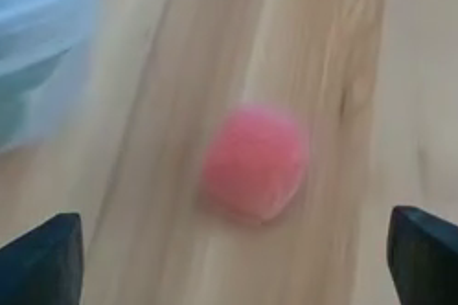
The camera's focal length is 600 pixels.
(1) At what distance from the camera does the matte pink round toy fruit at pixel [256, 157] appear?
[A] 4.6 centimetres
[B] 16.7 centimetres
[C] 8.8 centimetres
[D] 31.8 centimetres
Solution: [B]
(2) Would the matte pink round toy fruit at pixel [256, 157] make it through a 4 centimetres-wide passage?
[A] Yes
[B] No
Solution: [A]
